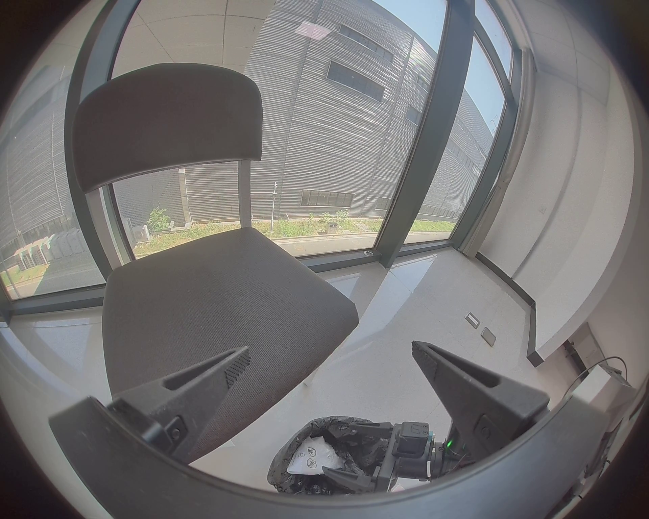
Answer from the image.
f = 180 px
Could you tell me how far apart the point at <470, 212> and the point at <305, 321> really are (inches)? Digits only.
97.0
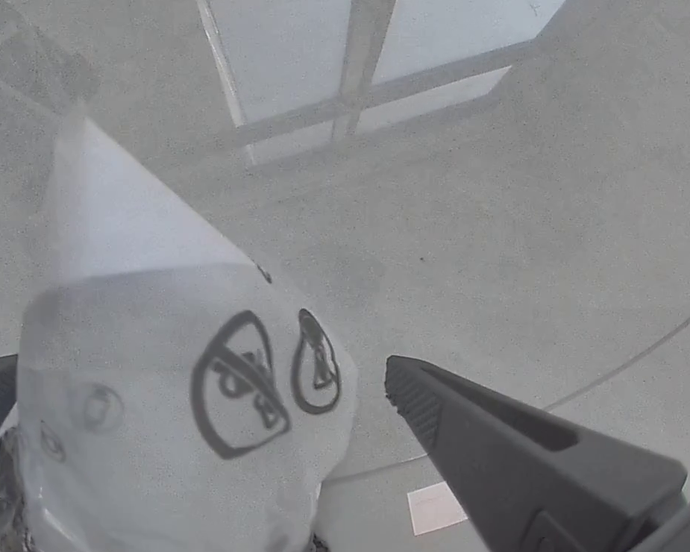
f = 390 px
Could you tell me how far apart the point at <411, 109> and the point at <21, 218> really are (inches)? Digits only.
7.0
